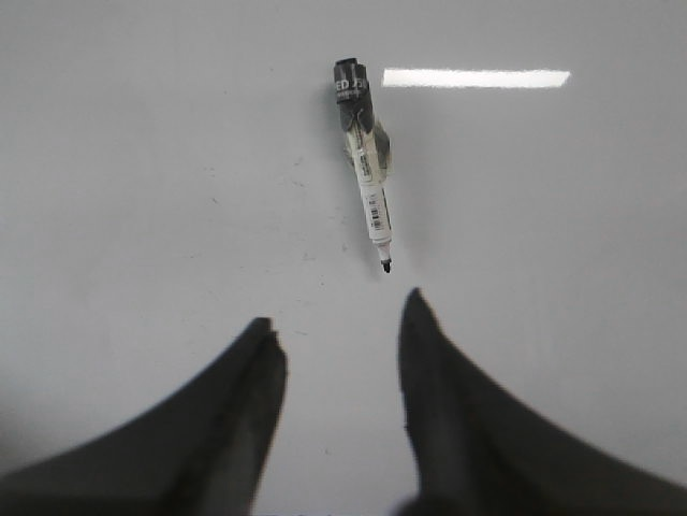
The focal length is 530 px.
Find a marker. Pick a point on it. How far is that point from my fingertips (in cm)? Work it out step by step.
Where the fingertips would meet: at (342, 386), depth ≈ 11.6 cm
Marker: at (368, 145), depth ≈ 31.6 cm
Ahead = object depth − fingertip depth = 31.6 − 11.6 = 20.0 cm
Right of the fingertips ≈ 1.5 cm
Down from the fingertips ≈ -8.7 cm
Straight-line distance = √(ahead² + right² + down²) = √(20.0² + 1.5² + (-8.7)²) = 21.9 cm
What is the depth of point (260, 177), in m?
0.346
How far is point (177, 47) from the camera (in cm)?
32.5
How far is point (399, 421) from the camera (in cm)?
39.4
